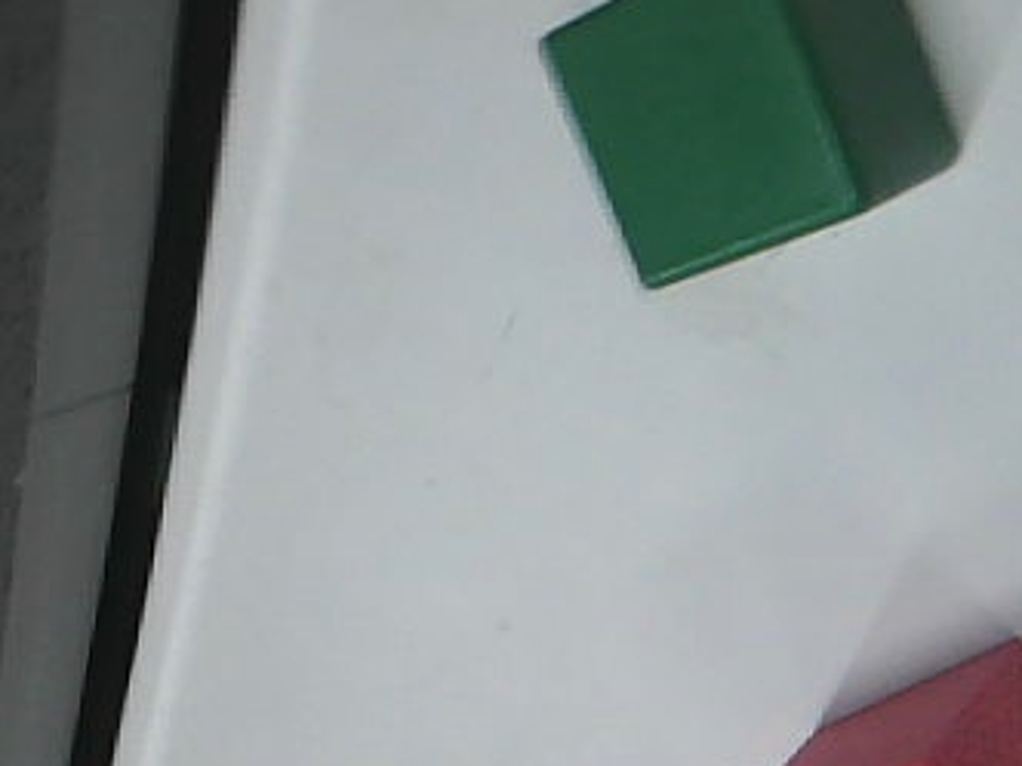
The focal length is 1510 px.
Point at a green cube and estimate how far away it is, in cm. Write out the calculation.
Pixel: (755, 99)
Endpoints: (594, 161), (911, 26)
Size in pixels = sqrt((911 - 594)^2 + (161 - 26)^2) = 345 px
Real size ≈ 6.3 cm
Depth = focal length * real size / size in pixels = 1510 * 6.3 / 345 = 27.6 cm
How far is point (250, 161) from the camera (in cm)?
38.6
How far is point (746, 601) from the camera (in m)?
0.36
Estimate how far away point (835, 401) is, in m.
0.32
